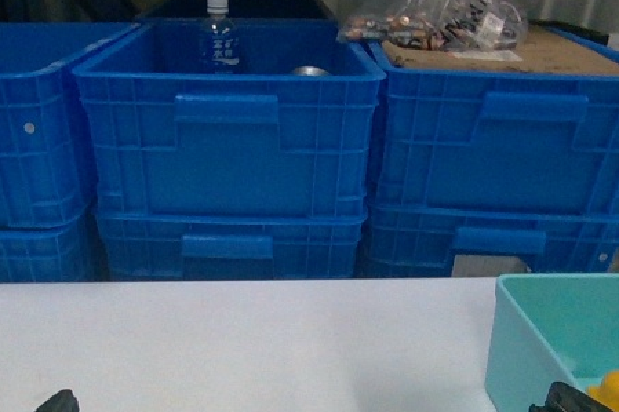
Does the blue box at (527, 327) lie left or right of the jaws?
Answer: I'm going with right.
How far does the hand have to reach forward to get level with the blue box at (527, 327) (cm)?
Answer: The blue box at (527, 327): 22.8 centimeters.
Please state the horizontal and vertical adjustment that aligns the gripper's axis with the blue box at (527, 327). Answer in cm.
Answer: You'd move 16.9 centimeters to the right and 15.2 centimeters down.
